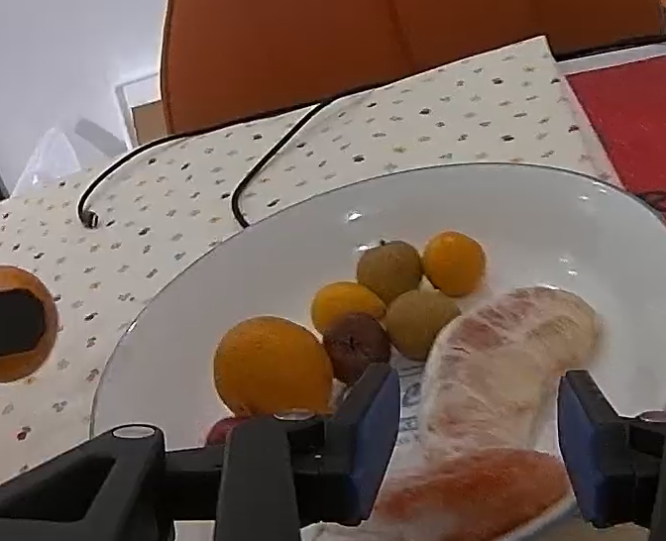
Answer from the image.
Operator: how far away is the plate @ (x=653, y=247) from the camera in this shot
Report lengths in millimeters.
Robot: 230 millimeters
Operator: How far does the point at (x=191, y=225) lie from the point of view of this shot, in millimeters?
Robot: 442 millimeters
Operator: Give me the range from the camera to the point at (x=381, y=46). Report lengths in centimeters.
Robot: 68.8 centimeters
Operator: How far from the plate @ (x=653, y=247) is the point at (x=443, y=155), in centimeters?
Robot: 20.6 centimeters
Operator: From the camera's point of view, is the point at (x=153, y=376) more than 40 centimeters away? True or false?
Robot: false
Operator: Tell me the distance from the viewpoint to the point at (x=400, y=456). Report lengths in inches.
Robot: 9.3 inches
